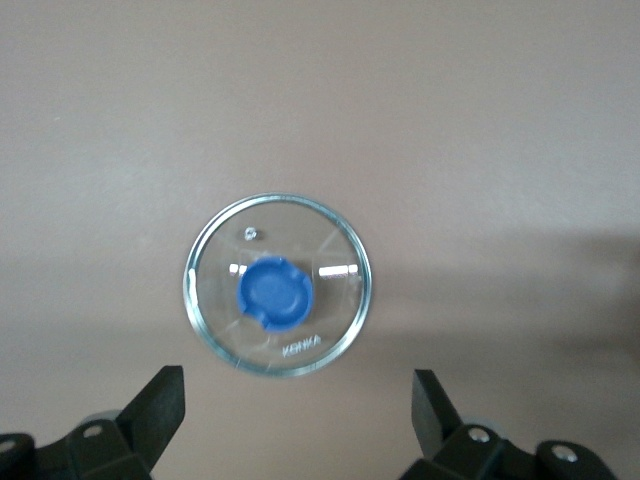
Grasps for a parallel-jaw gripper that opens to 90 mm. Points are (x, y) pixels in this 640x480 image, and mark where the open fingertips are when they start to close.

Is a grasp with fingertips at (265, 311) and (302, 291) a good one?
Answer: No

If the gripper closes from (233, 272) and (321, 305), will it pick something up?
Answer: Yes

